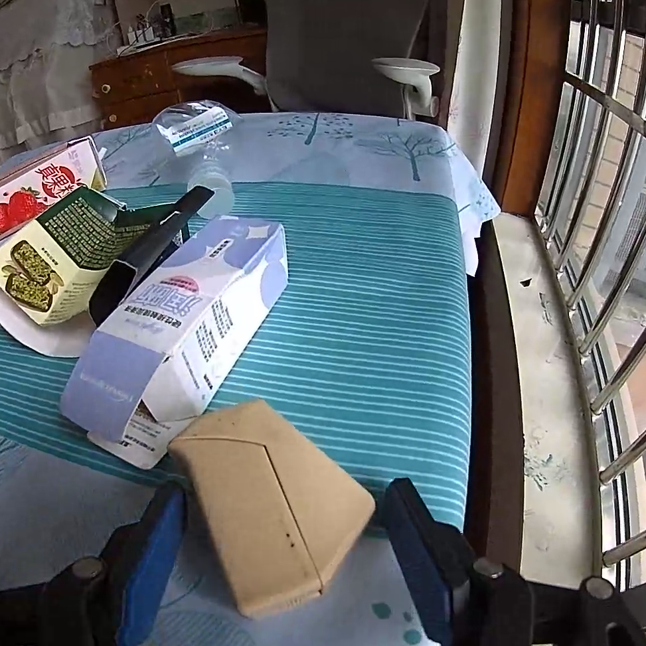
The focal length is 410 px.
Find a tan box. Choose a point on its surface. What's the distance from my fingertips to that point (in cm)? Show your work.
Where the fingertips would meet: at (286, 492), depth ≈ 12.9 cm
Tan box: at (275, 510), depth ≈ 10.0 cm
Ahead = object depth - fingertip depth = 10.0 - 12.9 = -2.9 cm
Right of the fingertips ≈ -0.3 cm
Down from the fingertips ≈ -0.4 cm
Total distance = √(ahead² + right² + down²) = √((-2.9)² + (-0.3)² + (-0.4)²) = 2.9 cm
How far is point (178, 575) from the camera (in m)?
0.11
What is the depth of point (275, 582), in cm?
8.8
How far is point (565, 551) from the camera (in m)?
0.38
